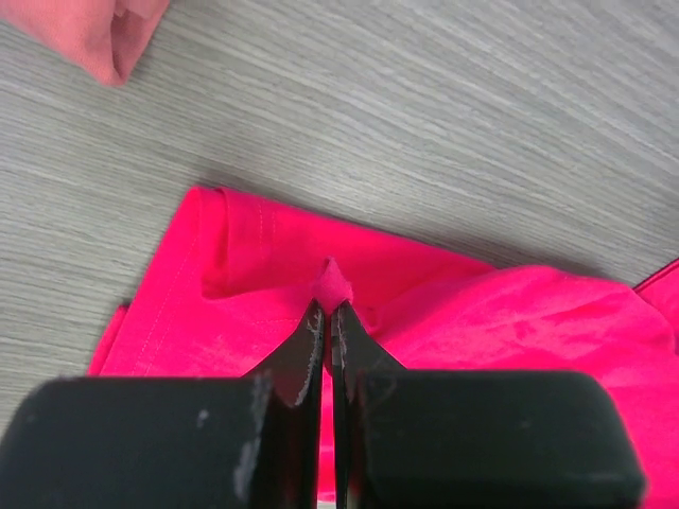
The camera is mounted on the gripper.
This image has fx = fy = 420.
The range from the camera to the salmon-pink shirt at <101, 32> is 13.2 centimetres.
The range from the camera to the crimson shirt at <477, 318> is 23.3 centimetres.
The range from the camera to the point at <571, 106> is 22.7 centimetres.
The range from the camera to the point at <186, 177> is 18.7 centimetres.
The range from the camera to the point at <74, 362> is 20.5 centimetres.
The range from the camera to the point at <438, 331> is 22.6 centimetres.
